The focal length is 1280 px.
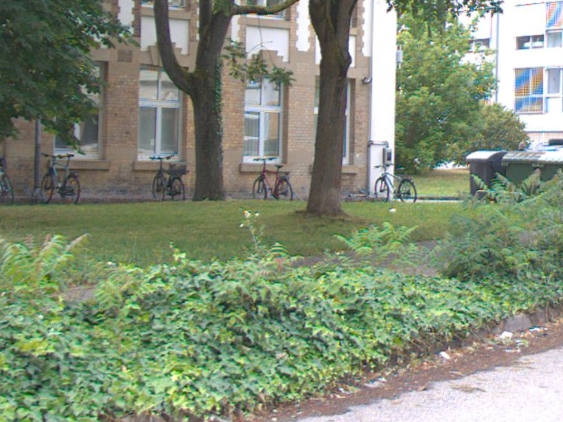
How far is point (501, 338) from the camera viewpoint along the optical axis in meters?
9.47

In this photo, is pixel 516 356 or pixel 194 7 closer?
pixel 516 356

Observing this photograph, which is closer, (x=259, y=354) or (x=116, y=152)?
(x=259, y=354)

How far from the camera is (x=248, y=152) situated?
34707 millimetres

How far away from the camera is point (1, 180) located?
30724 mm

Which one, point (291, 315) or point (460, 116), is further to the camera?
point (460, 116)

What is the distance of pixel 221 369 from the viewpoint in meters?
6.87

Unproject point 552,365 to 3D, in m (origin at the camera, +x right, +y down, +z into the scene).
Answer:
(1.84, 1.01, 8.67)

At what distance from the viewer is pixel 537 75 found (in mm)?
67558

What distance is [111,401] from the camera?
6.07 m

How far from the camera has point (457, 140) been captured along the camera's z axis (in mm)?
51727

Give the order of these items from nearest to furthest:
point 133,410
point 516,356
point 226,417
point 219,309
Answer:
point 133,410 → point 226,417 → point 219,309 → point 516,356

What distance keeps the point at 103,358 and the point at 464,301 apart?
399 centimetres

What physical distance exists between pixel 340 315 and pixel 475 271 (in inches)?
116

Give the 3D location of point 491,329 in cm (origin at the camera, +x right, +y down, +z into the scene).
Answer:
(155, 84, 946)

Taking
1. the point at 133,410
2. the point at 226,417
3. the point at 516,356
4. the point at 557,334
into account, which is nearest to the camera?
the point at 133,410

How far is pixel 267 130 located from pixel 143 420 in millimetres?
28871

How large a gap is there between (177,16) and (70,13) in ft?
47.9

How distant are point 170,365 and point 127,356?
25cm

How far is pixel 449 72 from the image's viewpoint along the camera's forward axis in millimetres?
51155

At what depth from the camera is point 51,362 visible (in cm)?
610

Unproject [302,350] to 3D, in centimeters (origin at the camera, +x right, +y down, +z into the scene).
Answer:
(12, 74, 728)

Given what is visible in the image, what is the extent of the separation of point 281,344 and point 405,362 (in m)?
1.21
